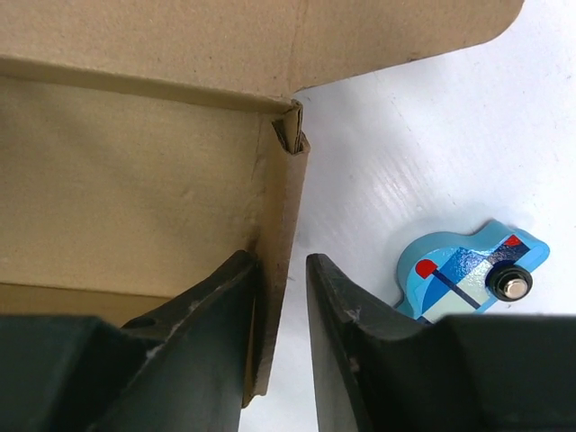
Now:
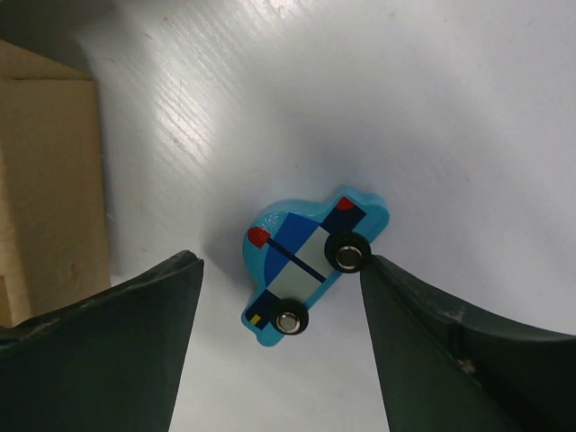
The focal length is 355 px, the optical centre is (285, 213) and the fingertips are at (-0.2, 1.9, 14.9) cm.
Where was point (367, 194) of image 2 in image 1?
[517, 230]
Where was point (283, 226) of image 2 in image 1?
[451, 259]
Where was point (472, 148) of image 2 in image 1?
out of view
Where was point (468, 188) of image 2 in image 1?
out of view
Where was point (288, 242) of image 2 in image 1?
[452, 273]
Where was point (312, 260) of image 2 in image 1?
[471, 289]
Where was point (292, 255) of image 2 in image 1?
[454, 284]
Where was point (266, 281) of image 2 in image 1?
[424, 308]
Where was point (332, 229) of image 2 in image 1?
[496, 262]
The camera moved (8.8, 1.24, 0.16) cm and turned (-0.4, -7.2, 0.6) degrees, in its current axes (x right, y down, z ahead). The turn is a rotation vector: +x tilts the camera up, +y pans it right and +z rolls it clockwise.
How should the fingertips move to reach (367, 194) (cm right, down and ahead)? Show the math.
Match in image 1: (517, 230)
Lens distortion: small
Corrected for the turn = (517, 230) rotated by (0.4, 7.2, -0.6) degrees = (587, 226)
Shift in x = 587 - 367 = 220 px
Pixels from centre = 587 - 285 = 302 px
Depth = (focal length * move right - pixels from centre * move ahead) / shift = (355 * 8.8 - 302 * 0.16) / 220 = (3124 - 48.32) / 220 = 3075.68 / 220 = 14.0 cm
Right of the camera = (x - centre x) * depth / focal length = (367 - 285) * 14.0 / 355 = 3.2 cm
Down from the camera = (y - centre y) * depth / focal length = (194 - 213) * 14.0 / 355 = -0.7 cm
Offset = (right, down, depth) - fingertips = (3.2, -0.7, 14.0) - (-0.2, 1.9, 14.9) = (3.4, -2.6, -0.9) cm
Between the fingers? no
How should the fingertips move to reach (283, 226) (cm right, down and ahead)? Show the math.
Match in image 1: (451, 259)
Lens distortion: small
Corrected for the turn = (451, 259) rotated by (0.4, 7.2, -0.6) degrees = (509, 258)
Shift in x = 509 - 283 = 226 px
Pixels from centre = 509 - 285 = 224 px
Depth = (focal length * move right - pixels from centre * move ahead) / shift = (355 * 8.8 - 224 * 0.16) / 226 = (3124 - 35.84) / 226 = 3088.16 / 226 = 13.7 cm
Right of the camera = (x - centre x) * depth / focal length = (283 - 285) * 13.7 / 355 = -0.1 cm
Down from the camera = (y - centre y) * depth / focal length = (226 - 213) * 13.7 / 355 = 0.5 cm
Offset = (right, down, depth) - fingertips = (-0.1, 0.5, 13.7) - (-0.2, 1.9, 14.9) = (0.1, -1.4, -1.2) cm
Between the fingers? no
